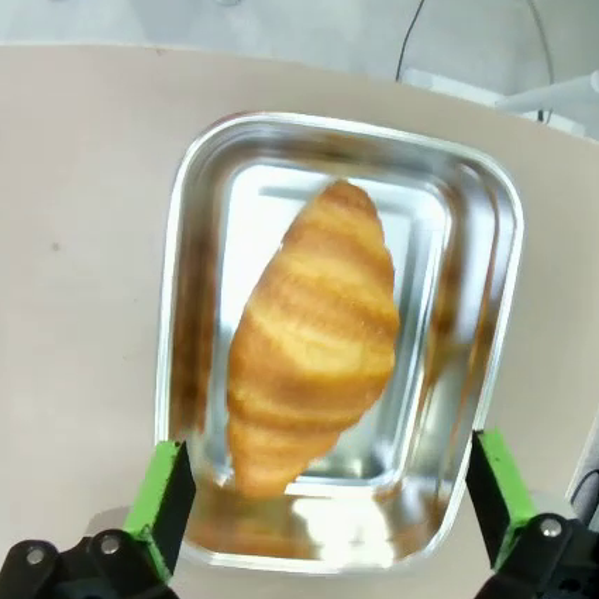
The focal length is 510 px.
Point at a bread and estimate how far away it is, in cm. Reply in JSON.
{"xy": [310, 358], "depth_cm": 18.9}
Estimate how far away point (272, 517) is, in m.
0.233
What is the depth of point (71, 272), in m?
0.222
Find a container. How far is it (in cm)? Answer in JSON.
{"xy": [374, 506], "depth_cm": 24.7}
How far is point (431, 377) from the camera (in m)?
0.239
